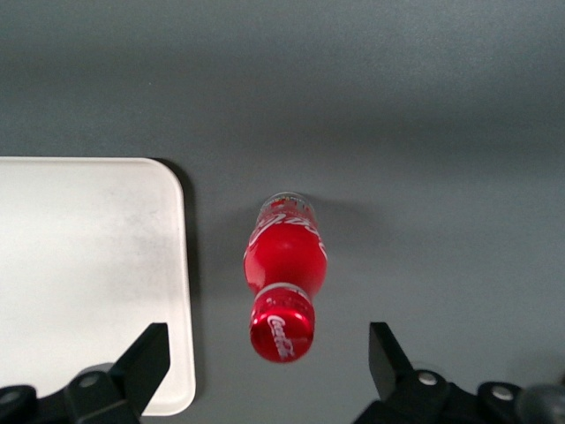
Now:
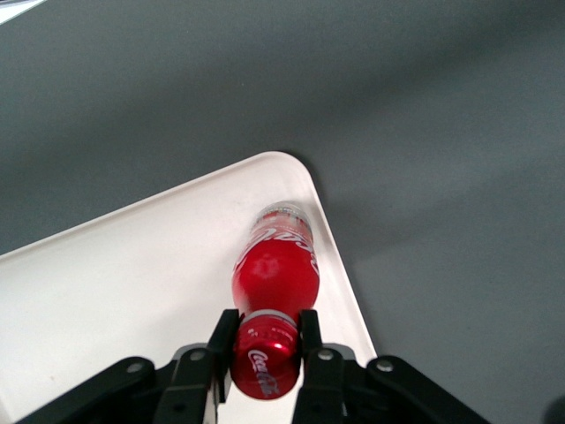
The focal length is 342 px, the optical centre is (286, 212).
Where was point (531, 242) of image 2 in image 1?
[363, 323]
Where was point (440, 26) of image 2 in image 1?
[355, 105]
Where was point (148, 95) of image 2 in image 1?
[48, 53]
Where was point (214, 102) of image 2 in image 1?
[115, 88]
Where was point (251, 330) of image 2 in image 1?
moved
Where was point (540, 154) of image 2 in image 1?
[399, 253]
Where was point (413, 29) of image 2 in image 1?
[330, 97]
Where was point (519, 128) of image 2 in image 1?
[390, 225]
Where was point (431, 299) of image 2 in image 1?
hidden
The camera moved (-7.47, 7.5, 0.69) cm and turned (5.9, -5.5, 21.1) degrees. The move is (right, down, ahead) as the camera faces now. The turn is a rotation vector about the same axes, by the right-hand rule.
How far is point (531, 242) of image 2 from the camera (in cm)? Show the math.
Same point in image 1: (363, 323)
Lens distortion: small
Without the rotation = (363, 323) rotated by (-5.9, 5.5, -21.1) degrees = (446, 322)
Shift in x = 446 − 531 = -85 px
Pixels from centre = 446 − 286 = 160 px
Depth = (focal length × move right − pixels from centre × move ahead) ÷ shift = (342 × (-7.47) − 160 × 0.69) ÷ (-85) = (-2554.74 − 110.4) ÷ (-85) = -2665.14 ÷ (-85) = 31.4 cm
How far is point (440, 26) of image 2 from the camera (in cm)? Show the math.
Same point in image 1: (355, 105)
Lens distortion: small
Without the rotation = (355, 105) rotated by (-5.9, 5.5, -21.1) degrees = (350, 117)
Shift in y = 117 − 26 = 91 px
Pixels from centre = 117 − 212 = -95 px
Depth = (focal length × move down − pixels from centre × move ahead) ÷ shift = (342 × 7.5 − (-95) × 0.69) ÷ 91 = (2565 − (-65.55)) ÷ 91 = 2630.55 ÷ 91 = 28.9 cm
